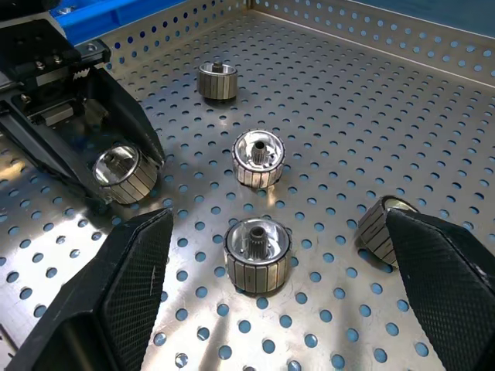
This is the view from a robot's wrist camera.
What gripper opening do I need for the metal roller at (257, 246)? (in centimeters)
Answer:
3.2 cm
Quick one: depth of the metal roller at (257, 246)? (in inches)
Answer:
6.1 in
